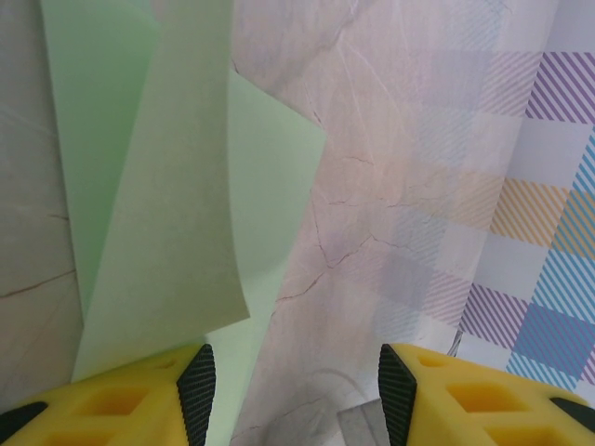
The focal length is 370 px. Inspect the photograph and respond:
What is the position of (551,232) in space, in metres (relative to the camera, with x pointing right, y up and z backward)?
(0.371, -0.012, -0.516)

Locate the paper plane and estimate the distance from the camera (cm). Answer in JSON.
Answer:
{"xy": [158, 187], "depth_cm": 7.0}

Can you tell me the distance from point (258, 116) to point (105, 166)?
4.0 centimetres

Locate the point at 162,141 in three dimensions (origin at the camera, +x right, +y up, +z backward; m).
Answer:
(-0.025, 0.016, -0.069)

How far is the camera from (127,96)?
0.207ft

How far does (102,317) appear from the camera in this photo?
7.1 cm

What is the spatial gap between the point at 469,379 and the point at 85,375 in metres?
0.075

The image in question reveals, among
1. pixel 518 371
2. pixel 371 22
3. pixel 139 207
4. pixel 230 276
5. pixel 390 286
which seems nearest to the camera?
pixel 139 207

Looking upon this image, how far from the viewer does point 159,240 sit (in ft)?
0.241

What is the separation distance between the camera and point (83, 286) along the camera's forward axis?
0.220ft

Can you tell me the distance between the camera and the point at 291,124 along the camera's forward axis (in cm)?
10.1

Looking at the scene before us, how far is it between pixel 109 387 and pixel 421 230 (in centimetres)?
20.6

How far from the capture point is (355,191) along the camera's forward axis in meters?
0.144

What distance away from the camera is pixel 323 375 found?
17.4cm

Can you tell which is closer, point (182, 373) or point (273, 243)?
point (182, 373)

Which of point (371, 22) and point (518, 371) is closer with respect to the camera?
point (371, 22)

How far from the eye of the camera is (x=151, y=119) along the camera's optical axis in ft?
0.218

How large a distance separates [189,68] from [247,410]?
11.2cm
